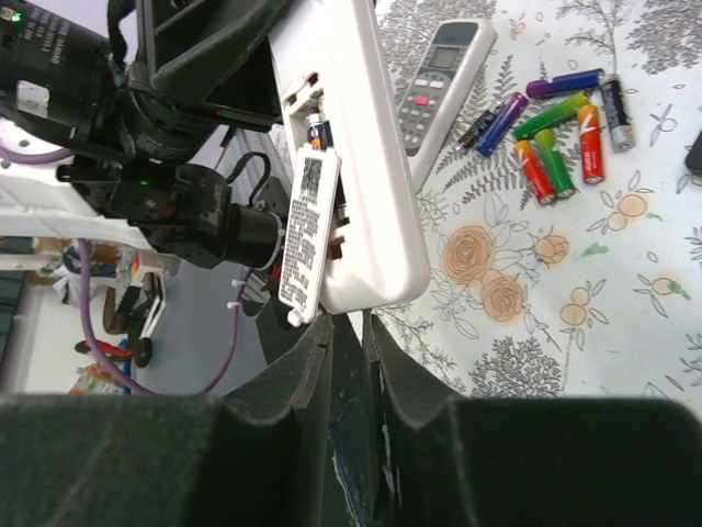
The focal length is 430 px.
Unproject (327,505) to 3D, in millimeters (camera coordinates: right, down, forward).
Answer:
(-19, 184, 333)

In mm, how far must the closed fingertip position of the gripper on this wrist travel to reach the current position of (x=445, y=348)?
148

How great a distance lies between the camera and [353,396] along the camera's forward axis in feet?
1.115

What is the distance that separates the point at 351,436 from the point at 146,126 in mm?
258

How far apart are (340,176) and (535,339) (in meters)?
0.158

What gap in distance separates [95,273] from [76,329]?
4.741ft

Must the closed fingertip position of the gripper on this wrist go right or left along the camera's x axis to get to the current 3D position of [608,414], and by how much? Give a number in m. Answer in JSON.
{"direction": "right", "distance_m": 0.022}

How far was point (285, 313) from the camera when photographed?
1.431 feet

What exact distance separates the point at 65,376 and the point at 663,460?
268.9 cm

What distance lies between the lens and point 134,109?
0.255 metres

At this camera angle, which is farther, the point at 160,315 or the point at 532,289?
the point at 160,315

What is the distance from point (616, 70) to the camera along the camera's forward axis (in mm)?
233

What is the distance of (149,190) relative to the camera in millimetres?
304

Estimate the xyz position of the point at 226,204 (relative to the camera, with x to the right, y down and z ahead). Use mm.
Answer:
(-121, -61, 417)

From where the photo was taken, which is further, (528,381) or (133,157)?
(133,157)

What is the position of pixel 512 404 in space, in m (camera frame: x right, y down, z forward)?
(0.013, 0.011, 0.035)

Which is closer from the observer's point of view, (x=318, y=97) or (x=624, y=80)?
(x=318, y=97)

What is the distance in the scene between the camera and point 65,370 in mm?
2214

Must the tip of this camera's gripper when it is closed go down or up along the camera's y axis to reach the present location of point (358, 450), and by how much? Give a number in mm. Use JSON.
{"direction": "down", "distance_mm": 117}

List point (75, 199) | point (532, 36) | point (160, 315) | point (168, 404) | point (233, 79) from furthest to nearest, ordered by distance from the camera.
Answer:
1. point (160, 315)
2. point (75, 199)
3. point (532, 36)
4. point (233, 79)
5. point (168, 404)

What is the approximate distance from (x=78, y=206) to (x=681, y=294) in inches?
15.75

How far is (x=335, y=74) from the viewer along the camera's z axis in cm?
13.3

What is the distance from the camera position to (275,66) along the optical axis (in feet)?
0.514

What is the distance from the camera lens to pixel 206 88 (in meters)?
0.177

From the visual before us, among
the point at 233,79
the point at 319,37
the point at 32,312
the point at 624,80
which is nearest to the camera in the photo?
the point at 319,37

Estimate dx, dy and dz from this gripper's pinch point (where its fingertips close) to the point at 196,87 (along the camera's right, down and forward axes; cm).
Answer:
(-6.2, -9.3, 2.7)

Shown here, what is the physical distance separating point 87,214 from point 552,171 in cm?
35.4
